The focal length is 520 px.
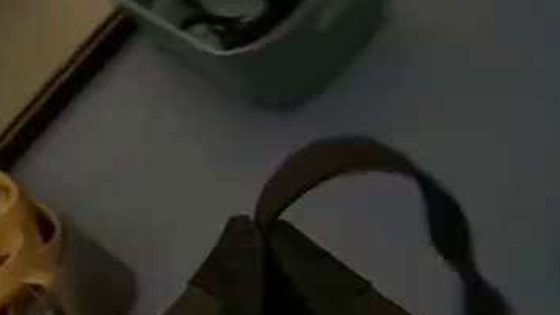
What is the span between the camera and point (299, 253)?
8.7 centimetres

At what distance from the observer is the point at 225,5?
0.403 m

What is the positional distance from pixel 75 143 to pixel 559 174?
31.8cm

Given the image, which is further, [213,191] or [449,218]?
[213,191]

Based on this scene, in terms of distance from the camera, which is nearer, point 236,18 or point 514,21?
point 514,21

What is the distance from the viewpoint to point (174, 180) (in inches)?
13.41

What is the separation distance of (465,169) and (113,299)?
21.2 cm

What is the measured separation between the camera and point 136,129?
0.374 metres

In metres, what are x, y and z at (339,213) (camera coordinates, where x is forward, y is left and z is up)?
(0.296, -0.032, -0.032)

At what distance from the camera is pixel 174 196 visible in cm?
33.5

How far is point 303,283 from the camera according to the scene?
76 mm

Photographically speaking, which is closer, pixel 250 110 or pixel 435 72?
pixel 435 72

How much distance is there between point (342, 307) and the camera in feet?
0.228

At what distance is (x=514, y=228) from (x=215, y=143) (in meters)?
0.182

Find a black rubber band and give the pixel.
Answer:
(374, 159)

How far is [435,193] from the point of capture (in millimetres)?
286

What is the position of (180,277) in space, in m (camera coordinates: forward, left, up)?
(0.305, 0.060, -0.072)

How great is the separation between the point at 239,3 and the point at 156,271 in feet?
0.699
